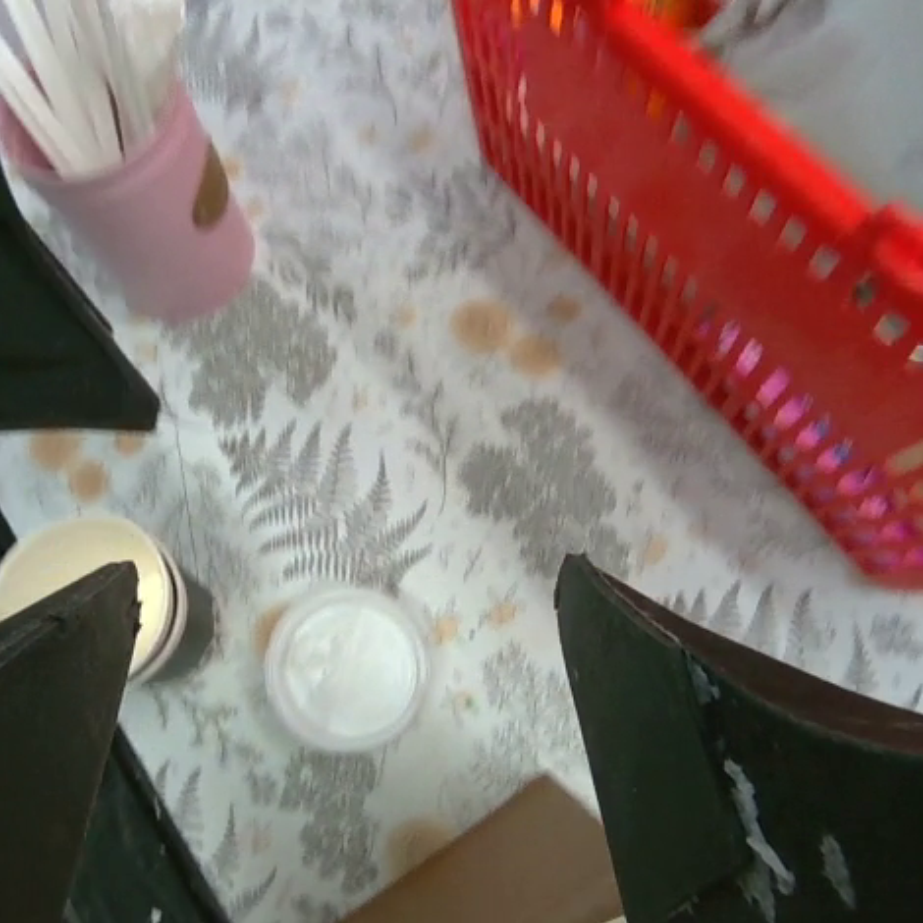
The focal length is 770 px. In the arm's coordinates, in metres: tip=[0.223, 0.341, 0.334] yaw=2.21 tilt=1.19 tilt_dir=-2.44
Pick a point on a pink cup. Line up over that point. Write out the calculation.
Pink cup: at (163, 224)
Spot straight below the gripper: (443, 681)
Offset right in the image ≈ -0.149 m
Offset up in the image ≈ 0.254 m
Image right, in the arm's axes = (cos(yaw), sin(yaw)) = (cos(2.21), sin(2.21)) = (-0.597, 0.803)
Image up, in the arm's axes = (-sin(yaw), cos(yaw)) = (-0.803, -0.597)
Move = offset right × image right + offset up × image up = -0.149 × (-0.597, 0.803) + 0.254 × (-0.803, -0.597) = (-0.115, -0.271) m
Goal = tip + move = (0.223, 0.341) + (-0.115, -0.271) = (0.108, 0.070) m
Length of the move = √((-0.115)² + (-0.271)²) = 0.294 m
Lined up to begin with (within 0.02 m)? 0.294 ≥ 0.02, so no
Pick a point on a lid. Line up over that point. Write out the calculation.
Lid: at (346, 656)
Spot straight below the gripper: (443, 681)
Offset right in the image ≈ -0.053 m
Offset up in the image ≈ 0.012 m
Image right, in the arm's axes = (cos(yaw), sin(yaw)) = (cos(2.21), sin(2.21)) = (-0.597, 0.803)
Image up, in the arm's axes = (-sin(yaw), cos(yaw)) = (-0.803, -0.597)
Move = offset right × image right + offset up × image up = -0.053 × (-0.597, 0.803) + 0.012 × (-0.803, -0.597) = (0.022, -0.050) m
Goal = tip + move = (0.223, 0.341) + (0.022, -0.050) = (0.245, 0.291) m
Length of the move = √(0.022² + (-0.050)²) = 0.055 m
Lined up to begin with (within 0.02 m)? 0.055 ≥ 0.02, so no
